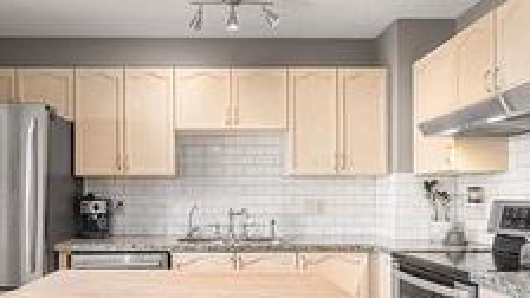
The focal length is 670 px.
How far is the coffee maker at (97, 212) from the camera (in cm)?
468.0
